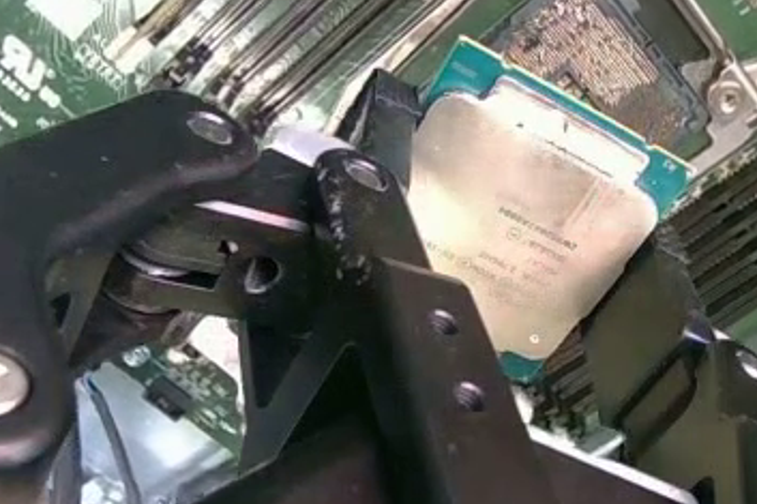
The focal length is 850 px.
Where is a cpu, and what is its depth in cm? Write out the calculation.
Pixel: (539, 230)
Opposite edges: (419, 123), (614, 282)
Size in pixels = √((614 − 419)² + (282 − 123)²) = 252 px
Actual size ≈ 4.4 cm
Depth = focal length × actual size / size in pixels = 850 × 4.4 / 252 = 14.8 cm
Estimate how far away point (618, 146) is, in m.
0.142
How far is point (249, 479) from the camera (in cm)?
7.2
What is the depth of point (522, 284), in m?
0.146
